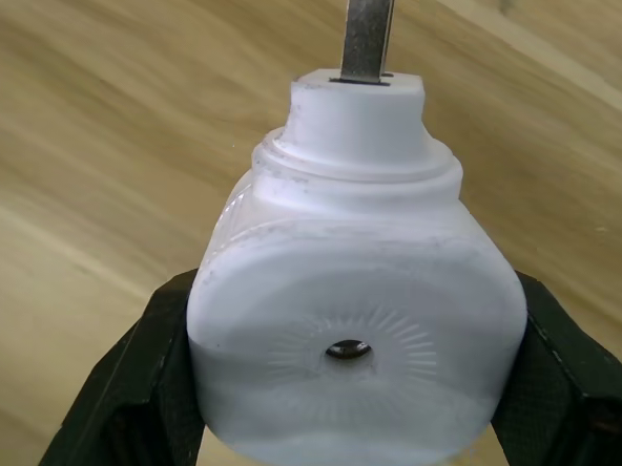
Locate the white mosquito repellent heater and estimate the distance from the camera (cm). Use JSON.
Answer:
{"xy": [353, 324], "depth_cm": 6.6}

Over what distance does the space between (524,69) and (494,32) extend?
0.016 m

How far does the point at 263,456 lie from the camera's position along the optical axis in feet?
0.256

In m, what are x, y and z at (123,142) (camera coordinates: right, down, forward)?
(-0.066, -0.032, 0.141)

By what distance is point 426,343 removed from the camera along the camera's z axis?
0.221 feet

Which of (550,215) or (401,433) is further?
(550,215)

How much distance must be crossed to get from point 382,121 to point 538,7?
0.110 meters

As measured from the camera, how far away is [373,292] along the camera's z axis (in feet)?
0.206

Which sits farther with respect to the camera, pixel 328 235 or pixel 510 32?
pixel 510 32

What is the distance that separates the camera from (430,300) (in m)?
0.064

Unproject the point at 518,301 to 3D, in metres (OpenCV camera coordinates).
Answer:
(0.034, 0.011, 0.068)

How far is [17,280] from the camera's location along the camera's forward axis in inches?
5.74

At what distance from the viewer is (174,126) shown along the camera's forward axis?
14.0 cm

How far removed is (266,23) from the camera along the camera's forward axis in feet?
0.438

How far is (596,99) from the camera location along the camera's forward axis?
0.136 m

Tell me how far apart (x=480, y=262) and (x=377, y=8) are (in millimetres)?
43
